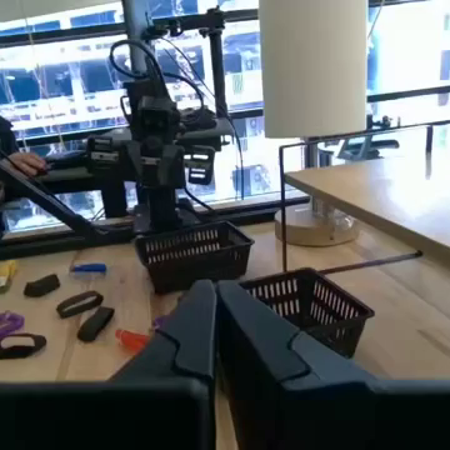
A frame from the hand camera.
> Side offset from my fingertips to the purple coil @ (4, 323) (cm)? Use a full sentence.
For the fingers to line up with the purple coil @ (4, 323), the hand should shift 22.6 centimeters to the left.
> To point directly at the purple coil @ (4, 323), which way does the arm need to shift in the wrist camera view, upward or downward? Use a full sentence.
In image space, the end effector points at the purple coil @ (4, 323) after moving down.
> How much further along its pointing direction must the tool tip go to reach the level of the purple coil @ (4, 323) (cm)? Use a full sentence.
Moving straight along its axis, the tool tip reaches the level of the purple coil @ (4, 323) after 31.6 centimeters.
